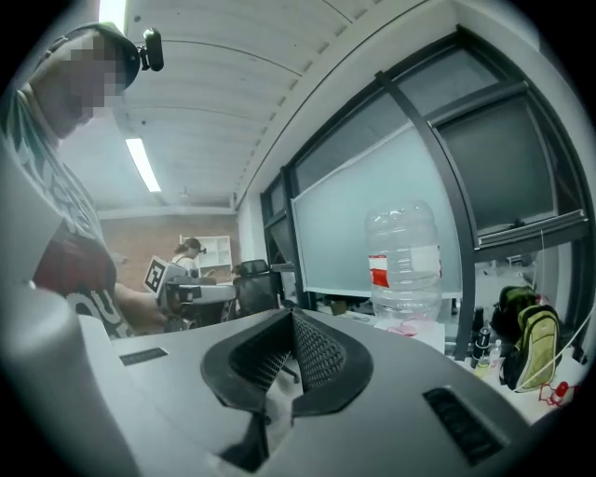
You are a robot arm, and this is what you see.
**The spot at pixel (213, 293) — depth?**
Judging by eye, the spot at pixel (213, 293) is 0.20 metres from the camera.

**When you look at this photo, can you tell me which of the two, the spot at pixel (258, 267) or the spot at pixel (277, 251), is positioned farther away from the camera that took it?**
Between the spot at pixel (258, 267) and the spot at pixel (277, 251), the more distant from the lens is the spot at pixel (277, 251).

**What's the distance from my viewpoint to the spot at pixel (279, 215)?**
Judging by eye, the spot at pixel (279, 215) is 2.17 metres from the camera.

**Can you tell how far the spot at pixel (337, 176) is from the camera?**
In this image, the depth of the spot at pixel (337, 176) is roughly 1.31 metres.

